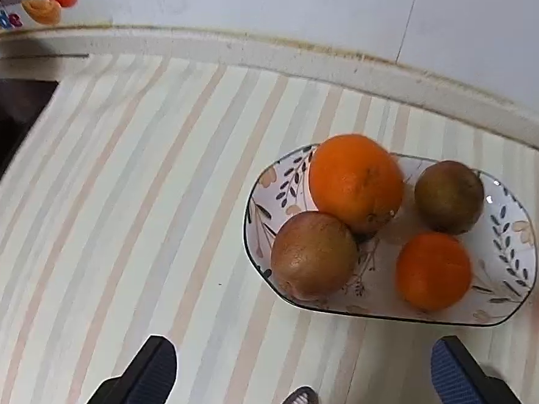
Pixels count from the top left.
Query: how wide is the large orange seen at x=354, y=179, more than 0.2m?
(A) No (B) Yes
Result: (A) No
